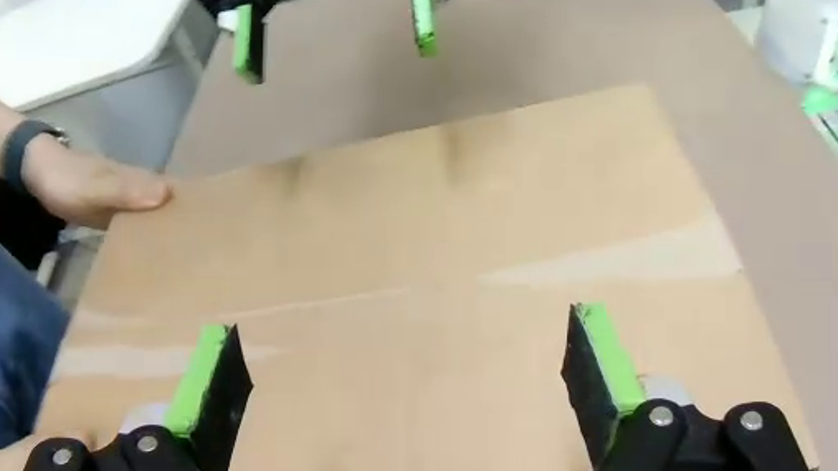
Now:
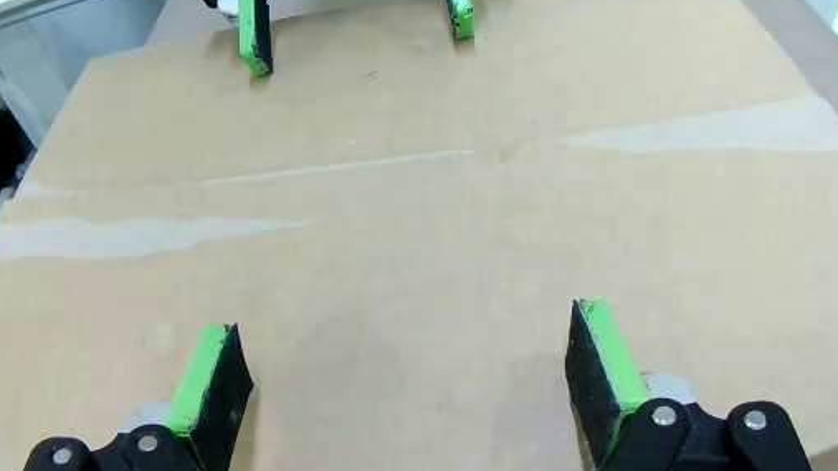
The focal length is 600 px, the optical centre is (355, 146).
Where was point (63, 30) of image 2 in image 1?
[98, 100]
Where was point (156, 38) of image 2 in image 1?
[183, 141]
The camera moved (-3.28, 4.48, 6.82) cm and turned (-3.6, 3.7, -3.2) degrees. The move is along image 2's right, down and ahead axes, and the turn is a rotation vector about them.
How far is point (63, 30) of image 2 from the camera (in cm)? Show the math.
In image 1: (98, 100)
Lens distortion: too large to triangulate
Depth by eye ~ 168.2 cm
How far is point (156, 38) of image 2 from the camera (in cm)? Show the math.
In image 1: (183, 141)
Lens distortion: too large to triangulate
Depth by eye ~ 53.4 cm
